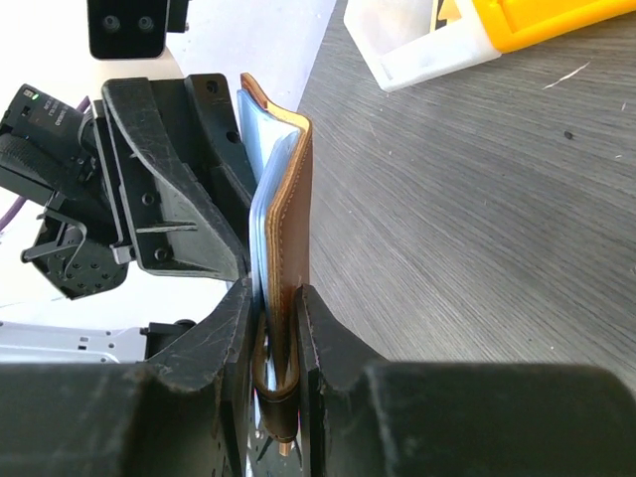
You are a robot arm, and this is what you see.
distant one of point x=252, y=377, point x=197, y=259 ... Point x=197, y=259.
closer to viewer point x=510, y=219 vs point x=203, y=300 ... Point x=510, y=219.
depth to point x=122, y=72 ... 23.0 cm.
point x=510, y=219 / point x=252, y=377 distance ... 20.1 cm.
